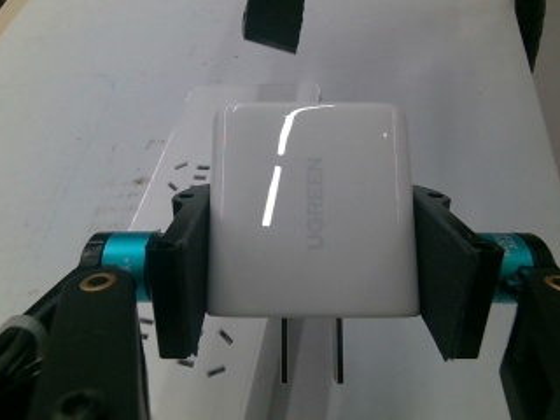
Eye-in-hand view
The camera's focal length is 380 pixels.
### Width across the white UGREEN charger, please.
roughly 5.0 centimetres

